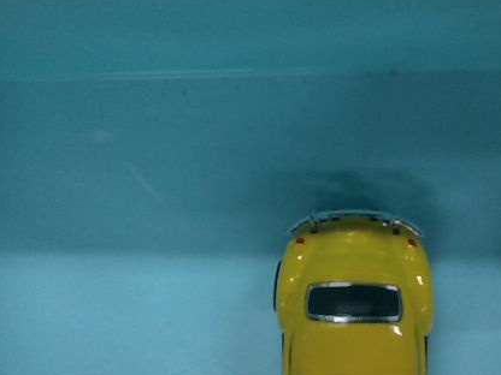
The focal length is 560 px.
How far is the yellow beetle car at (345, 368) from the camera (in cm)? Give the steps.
Physical size ~ 4.0 cm
Edge pixels: (282, 368), (425, 368)
Size in the image = 425 - 282 = 143 px
Depth = focal length * physical size / size in the image = 560 * 4.0 / 143 = 15.7 cm
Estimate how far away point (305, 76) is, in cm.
18.1
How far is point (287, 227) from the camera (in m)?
0.19
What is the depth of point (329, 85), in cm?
18.1
